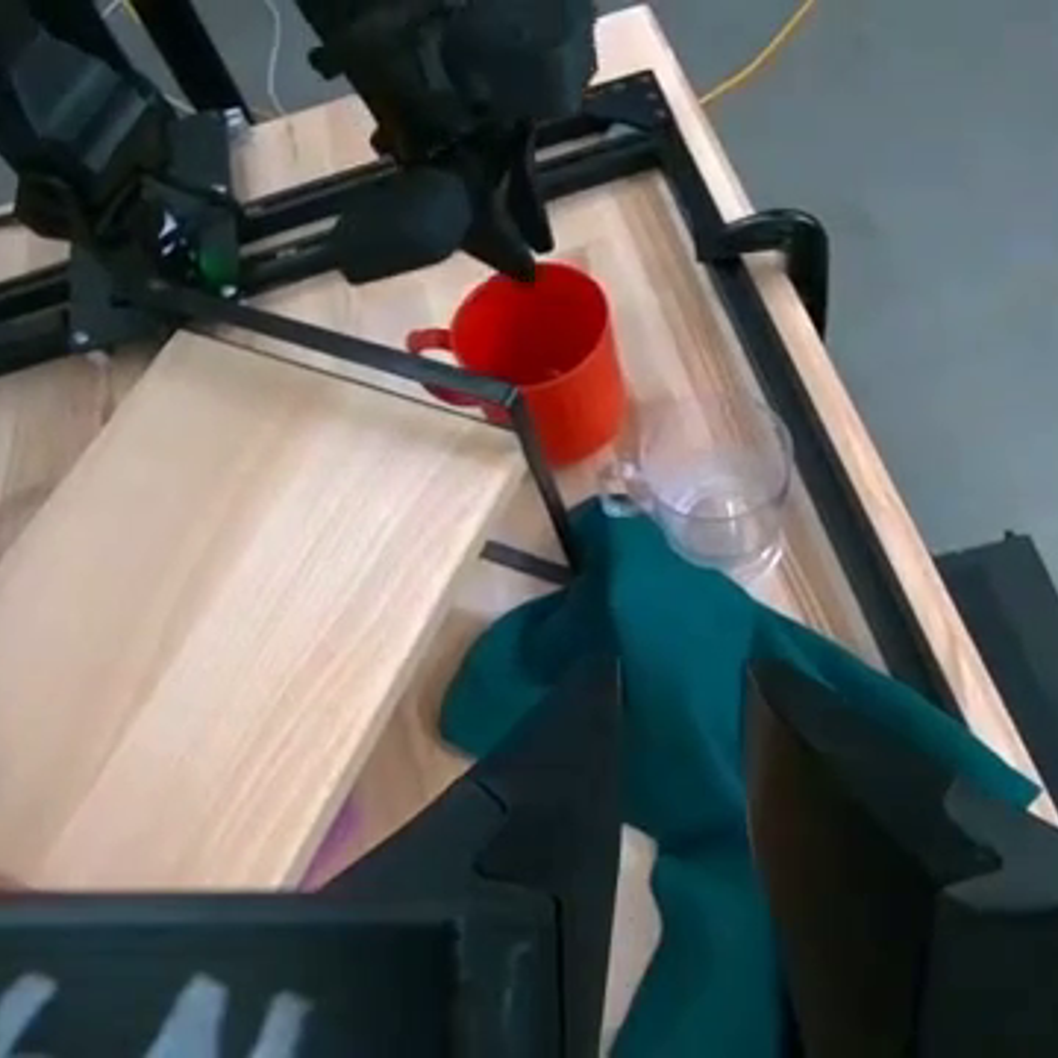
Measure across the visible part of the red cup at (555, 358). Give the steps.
Actual size ~ 10.6 cm
Edge pixels: (471, 291), (620, 410)
Apparent size = sqrt((620 - 471)**2 + (410 - 291)**2) = 191 px
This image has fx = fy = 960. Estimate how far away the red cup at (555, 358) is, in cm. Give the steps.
Distance = focal length * actual size / apparent size = 960 * 10.6 / 191 = 53.3 cm
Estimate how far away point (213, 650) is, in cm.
37.9
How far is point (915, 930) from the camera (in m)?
0.06
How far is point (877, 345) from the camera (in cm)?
164.7
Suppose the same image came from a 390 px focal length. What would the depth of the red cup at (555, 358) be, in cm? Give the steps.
Distance = focal length * actual size / apparent size = 390 * 10.6 / 191 = 21.6 cm
